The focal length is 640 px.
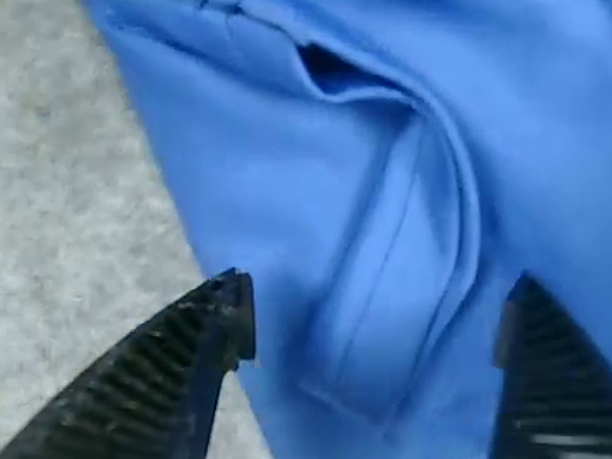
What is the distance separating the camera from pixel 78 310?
0.18 metres

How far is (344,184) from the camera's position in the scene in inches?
5.39

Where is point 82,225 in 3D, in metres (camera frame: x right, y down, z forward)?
(-0.056, -0.001, 0.160)

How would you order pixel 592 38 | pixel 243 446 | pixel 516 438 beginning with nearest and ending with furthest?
pixel 516 438 < pixel 592 38 < pixel 243 446

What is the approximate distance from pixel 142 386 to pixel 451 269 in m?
0.07

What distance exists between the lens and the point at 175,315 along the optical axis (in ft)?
0.38

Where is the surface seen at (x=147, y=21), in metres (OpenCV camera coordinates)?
(-0.031, -0.041, 0.124)

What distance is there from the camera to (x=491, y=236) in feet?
0.45

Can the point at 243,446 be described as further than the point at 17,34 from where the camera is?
Yes

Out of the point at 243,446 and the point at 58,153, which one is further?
the point at 243,446

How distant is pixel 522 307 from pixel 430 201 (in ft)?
0.10

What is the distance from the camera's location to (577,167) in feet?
0.42

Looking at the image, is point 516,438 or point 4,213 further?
point 4,213

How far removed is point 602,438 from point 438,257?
57 millimetres

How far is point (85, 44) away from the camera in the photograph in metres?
0.13

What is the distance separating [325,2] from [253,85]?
0.02m

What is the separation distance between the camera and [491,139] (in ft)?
0.41

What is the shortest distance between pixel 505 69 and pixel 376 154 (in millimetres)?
30

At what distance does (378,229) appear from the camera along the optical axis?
137 millimetres

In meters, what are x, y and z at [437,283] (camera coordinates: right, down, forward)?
(0.028, 0.012, 0.140)

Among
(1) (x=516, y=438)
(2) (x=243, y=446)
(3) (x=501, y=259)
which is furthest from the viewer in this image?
(2) (x=243, y=446)

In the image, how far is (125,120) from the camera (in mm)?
143
